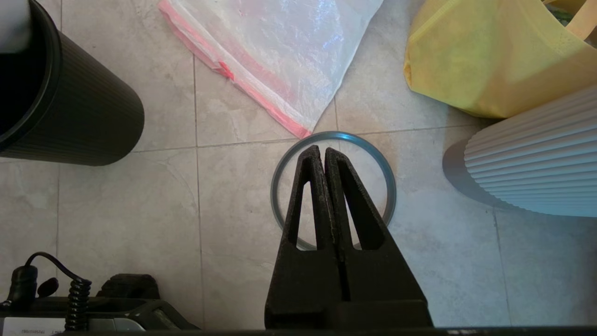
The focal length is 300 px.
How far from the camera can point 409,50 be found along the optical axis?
1.963 feet

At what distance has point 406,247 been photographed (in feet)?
2.005

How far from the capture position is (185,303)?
602 mm

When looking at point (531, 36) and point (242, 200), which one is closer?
point (531, 36)

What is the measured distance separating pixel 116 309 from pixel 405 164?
0.557 meters

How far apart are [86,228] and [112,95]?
304 millimetres

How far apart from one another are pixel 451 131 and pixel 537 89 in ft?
0.759

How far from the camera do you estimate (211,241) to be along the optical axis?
614 mm

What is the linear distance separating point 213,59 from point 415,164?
0.479 metres

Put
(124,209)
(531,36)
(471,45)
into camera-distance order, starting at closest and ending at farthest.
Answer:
1. (531,36)
2. (471,45)
3. (124,209)

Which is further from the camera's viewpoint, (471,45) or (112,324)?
(471,45)

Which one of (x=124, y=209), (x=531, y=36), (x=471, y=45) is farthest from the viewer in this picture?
(x=124, y=209)

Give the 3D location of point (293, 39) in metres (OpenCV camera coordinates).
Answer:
(-0.019, -0.273, 0.619)

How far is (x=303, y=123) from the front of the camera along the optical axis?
24.89 inches

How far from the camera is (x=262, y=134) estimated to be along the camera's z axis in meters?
0.637

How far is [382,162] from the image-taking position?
61.6 centimetres

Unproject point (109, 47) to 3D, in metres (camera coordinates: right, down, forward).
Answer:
(-0.437, -0.278, 0.660)

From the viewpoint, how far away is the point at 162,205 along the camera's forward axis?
0.626 meters

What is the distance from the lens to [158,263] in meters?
0.611

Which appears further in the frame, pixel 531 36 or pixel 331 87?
pixel 331 87

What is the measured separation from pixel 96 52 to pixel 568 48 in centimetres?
84.3

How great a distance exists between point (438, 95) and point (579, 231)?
0.424 metres

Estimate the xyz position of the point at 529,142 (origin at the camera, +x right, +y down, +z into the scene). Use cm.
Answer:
(29.3, -3.6, 37.8)
